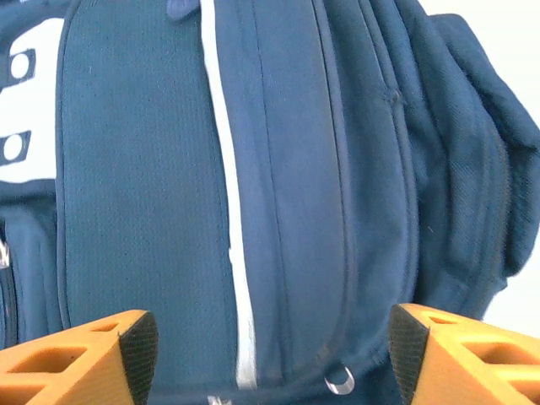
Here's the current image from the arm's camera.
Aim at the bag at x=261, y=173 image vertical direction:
up
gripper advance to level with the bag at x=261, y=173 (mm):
74
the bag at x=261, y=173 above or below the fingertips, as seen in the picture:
above
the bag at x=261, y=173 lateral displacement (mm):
left 4
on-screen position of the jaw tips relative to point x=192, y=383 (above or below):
above
